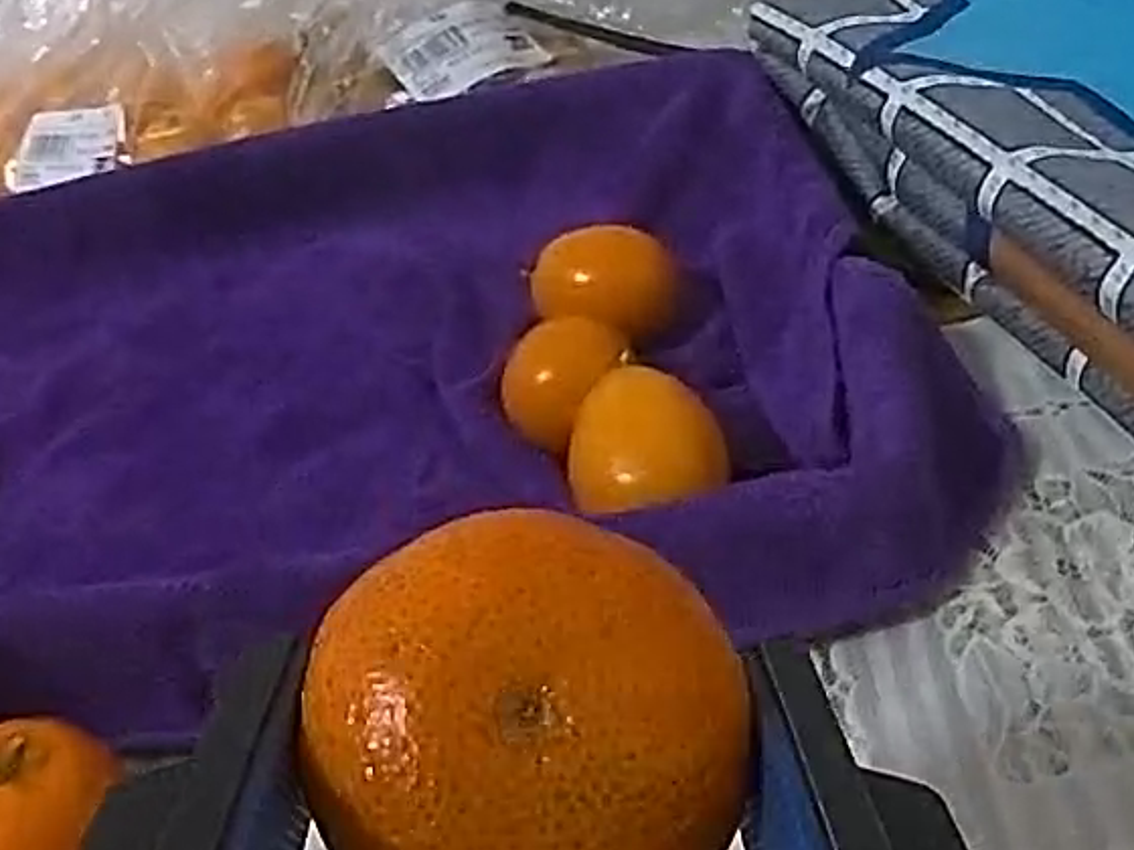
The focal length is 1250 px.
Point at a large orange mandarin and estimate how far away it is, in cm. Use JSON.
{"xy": [519, 697], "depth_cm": 9.9}
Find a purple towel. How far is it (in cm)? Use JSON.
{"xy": [193, 387], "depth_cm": 34.4}
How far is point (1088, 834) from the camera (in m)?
0.18
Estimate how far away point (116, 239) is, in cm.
40.1
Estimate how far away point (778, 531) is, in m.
0.22
